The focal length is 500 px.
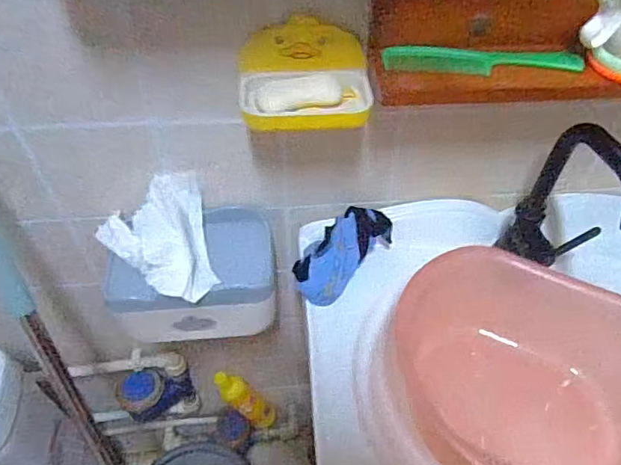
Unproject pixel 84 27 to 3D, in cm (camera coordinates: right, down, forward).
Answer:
(-22.2, -20.1, 50.9)

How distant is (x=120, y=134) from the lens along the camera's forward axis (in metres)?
0.615

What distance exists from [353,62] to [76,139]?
34.1 cm

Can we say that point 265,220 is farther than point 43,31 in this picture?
Yes

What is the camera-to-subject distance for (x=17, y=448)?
731mm

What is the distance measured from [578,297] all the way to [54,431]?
0.821 m

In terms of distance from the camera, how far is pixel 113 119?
1.957 ft

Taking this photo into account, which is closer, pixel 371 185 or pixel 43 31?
pixel 43 31

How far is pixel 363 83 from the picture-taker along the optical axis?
0.540 m

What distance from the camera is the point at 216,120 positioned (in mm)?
607

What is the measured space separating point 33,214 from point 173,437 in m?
0.676

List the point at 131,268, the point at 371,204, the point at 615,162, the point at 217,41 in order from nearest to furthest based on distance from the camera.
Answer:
the point at 615,162, the point at 217,41, the point at 131,268, the point at 371,204

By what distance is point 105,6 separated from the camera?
496 mm

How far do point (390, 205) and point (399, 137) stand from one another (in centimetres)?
10.8

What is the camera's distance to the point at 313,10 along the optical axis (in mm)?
515

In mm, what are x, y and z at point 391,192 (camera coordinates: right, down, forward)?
(118, -58, 717)

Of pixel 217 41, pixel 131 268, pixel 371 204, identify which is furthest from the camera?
pixel 371 204

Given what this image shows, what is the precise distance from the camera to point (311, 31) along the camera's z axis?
53.0cm

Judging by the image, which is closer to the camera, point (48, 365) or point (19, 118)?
point (19, 118)

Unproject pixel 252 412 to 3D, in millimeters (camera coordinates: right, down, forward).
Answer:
(-125, 391, 1077)

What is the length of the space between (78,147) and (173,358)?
48.1cm

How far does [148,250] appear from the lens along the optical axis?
639mm

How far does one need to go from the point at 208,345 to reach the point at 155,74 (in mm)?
682
